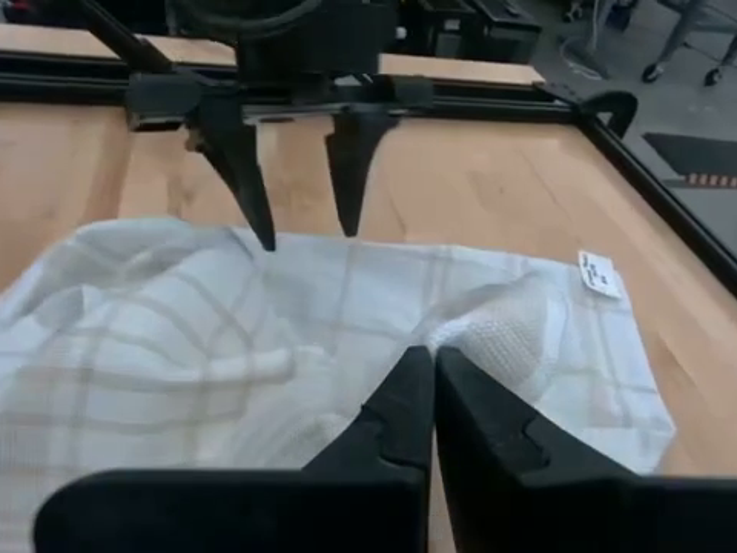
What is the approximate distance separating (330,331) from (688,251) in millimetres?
386

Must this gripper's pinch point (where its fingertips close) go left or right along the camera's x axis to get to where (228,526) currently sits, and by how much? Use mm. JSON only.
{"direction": "left", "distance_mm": 25}

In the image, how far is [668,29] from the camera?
3.77 m

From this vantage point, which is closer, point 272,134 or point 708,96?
point 272,134

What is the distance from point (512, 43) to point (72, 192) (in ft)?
6.58

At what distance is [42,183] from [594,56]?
363.4 centimetres

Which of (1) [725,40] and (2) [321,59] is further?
(1) [725,40]

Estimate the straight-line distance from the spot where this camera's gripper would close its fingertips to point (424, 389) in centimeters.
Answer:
2.8

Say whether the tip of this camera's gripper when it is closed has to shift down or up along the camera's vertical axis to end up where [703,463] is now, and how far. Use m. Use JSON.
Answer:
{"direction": "down", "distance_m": 0.107}

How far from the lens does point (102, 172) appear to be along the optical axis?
443mm

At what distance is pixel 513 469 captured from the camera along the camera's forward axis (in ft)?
0.19

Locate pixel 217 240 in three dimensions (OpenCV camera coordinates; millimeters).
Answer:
(-106, -25, 353)

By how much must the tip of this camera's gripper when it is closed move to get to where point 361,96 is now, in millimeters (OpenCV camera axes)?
(-19, -131, 200)

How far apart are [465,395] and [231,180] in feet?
0.79

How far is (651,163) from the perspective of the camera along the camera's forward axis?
240.5 cm

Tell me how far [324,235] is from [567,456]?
0.37 metres

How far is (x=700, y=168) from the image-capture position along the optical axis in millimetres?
2466

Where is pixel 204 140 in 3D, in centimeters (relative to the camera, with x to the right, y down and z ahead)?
(-8.8, -7.4, 27.3)

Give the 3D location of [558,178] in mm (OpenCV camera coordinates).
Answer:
(213, -109, 549)

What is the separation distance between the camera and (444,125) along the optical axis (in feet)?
1.96

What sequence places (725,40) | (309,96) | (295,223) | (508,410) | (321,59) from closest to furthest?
(508,410)
(321,59)
(309,96)
(295,223)
(725,40)

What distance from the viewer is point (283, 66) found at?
0.26 metres

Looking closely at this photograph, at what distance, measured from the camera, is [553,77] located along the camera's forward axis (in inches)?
114.54

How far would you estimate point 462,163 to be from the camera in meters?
0.54

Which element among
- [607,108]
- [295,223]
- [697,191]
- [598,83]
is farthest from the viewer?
[598,83]

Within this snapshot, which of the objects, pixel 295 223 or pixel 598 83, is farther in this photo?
pixel 598 83
